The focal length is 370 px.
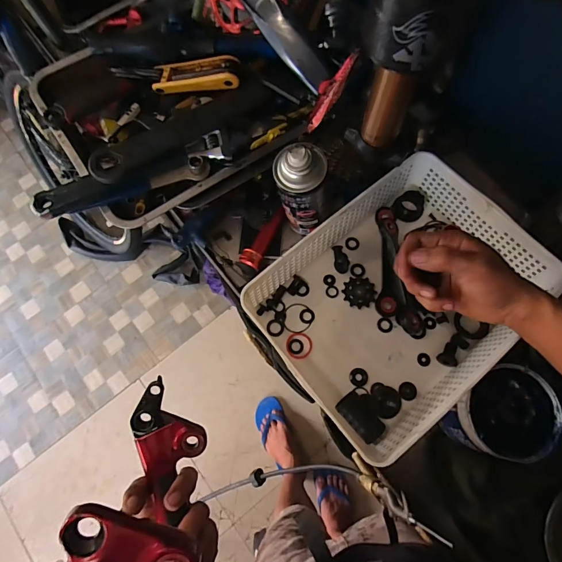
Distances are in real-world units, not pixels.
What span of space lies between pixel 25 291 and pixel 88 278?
247 mm

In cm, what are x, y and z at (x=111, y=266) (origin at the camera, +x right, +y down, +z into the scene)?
(-69.8, -5.8, 150.7)

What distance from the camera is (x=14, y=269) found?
1463 millimetres

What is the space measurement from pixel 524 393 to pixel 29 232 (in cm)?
193.3

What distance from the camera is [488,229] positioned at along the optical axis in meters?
0.485

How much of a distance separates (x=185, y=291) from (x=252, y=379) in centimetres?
43.8

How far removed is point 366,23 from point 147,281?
1222mm

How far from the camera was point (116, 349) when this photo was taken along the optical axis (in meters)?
1.425

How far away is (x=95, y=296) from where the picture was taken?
1.478 meters

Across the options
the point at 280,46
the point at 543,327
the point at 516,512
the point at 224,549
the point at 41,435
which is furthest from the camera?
the point at 41,435

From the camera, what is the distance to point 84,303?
1475 mm

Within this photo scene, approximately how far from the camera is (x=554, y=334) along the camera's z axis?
1.096 ft

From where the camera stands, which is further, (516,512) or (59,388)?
(59,388)

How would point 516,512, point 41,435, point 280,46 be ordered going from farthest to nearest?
point 41,435 → point 280,46 → point 516,512

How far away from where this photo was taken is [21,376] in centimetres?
143.4

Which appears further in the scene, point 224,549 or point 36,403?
point 36,403

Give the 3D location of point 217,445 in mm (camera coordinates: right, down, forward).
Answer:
(-224, 580, 1292)

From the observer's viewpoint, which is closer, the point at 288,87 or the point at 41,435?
the point at 288,87

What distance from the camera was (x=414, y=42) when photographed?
197 millimetres

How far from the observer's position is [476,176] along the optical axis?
1.879ft

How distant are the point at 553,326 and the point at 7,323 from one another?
177.0cm

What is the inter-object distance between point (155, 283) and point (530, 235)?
1294mm

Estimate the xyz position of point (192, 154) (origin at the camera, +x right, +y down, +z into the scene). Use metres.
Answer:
(-0.119, -0.169, 0.491)
